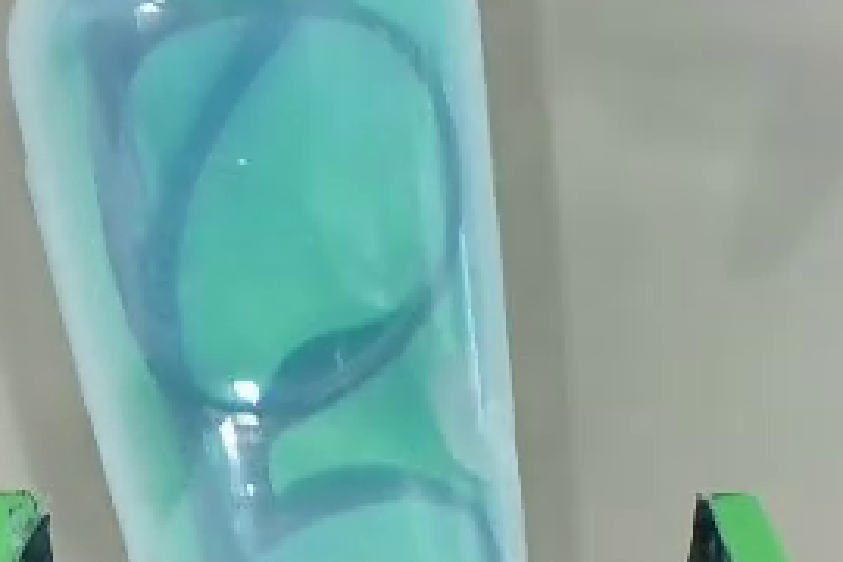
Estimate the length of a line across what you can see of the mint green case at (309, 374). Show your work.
Physical size ≈ 6.7 cm
Opposite edges: (85, 400), (507, 353)
Size in pixels = √((507 - 85)² + (400 - 353)²) = 425 px
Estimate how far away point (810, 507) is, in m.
0.209
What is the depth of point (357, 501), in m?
0.169
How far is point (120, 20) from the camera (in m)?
0.145
